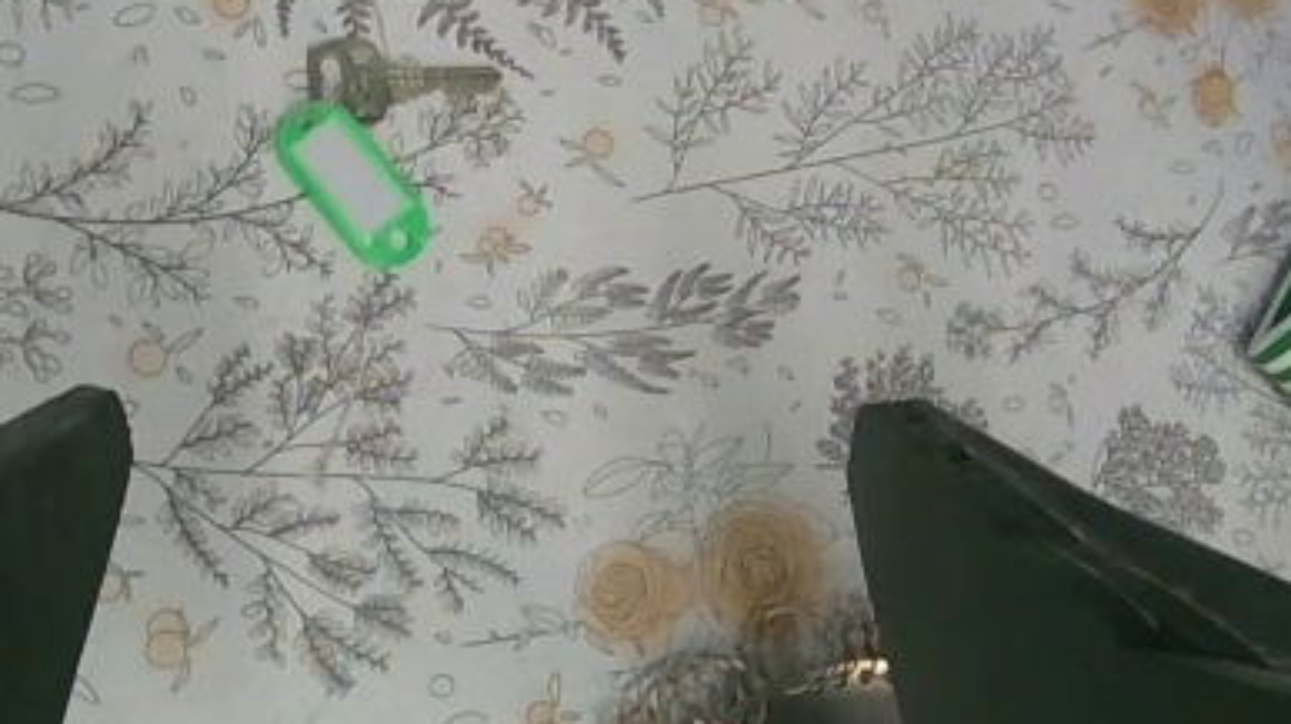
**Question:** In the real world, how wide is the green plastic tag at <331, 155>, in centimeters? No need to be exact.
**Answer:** It's about 2 centimeters across.

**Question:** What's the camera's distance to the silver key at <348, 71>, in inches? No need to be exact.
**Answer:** Around 13 inches.

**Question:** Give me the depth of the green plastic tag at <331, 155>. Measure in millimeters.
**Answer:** It's 334 millimeters away.

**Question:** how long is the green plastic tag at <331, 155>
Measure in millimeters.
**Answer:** It comes to about 48 millimeters.

